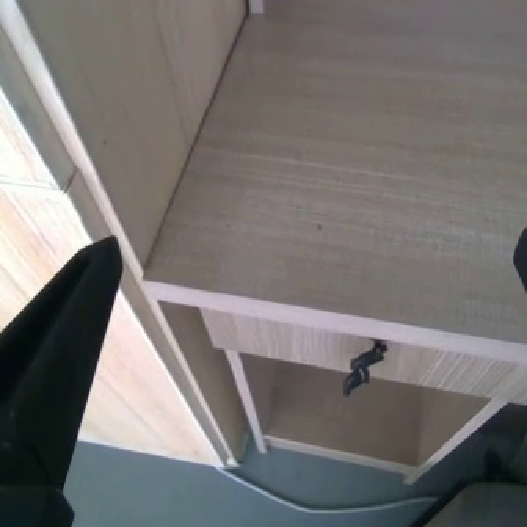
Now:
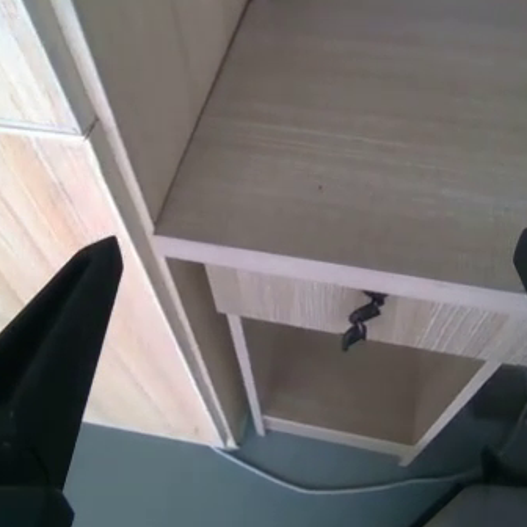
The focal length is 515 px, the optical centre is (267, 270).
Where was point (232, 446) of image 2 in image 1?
[233, 464]
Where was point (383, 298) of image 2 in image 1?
[386, 345]
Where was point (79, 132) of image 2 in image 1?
[56, 187]
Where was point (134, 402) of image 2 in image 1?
[131, 427]
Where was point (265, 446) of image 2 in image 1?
[267, 465]
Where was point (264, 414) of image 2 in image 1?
[265, 434]
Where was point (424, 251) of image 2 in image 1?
[429, 297]
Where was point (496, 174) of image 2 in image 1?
[506, 212]
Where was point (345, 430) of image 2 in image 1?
[349, 451]
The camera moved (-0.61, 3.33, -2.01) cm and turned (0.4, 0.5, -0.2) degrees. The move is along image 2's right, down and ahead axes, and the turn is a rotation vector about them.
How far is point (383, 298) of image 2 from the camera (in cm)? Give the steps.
Match in image 1: (386, 345)
Lens distortion: small
With the camera's turn undone = (386, 345) rotated by (-0.4, -0.5, 0.2) degrees = (381, 349)
Parallax in y = 349 − 298 = 51 px
Pixels from centre = 349 − 270 = 79 px
Depth = (focal length × move down − pixels from centre × move ahead) / parallax = (515 × 3.33 − 79 × (-2.01)) / 51 = (1714.95 − (-158.79)) / 51 = 1873.74 / 51 = 36.7 cm
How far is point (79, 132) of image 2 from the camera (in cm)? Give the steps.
Match in image 1: (56, 187)
Lens distortion: small
With the camera's turn undone = (56, 187) rotated by (-0.4, -0.5, 0.2) degrees = (51, 190)
Parallax in y = 190 − 132 = 58 px
Pixels from centre = 190 − 270 = -80 px
Depth = (focal length × move down − pixels from centre × move ahead) / parallax = (515 × 3.33 − (-80) × (-2.01)) / 58 = (1714.95 − 160.8) / 58 = 1554.15 / 58 = 26.8 cm
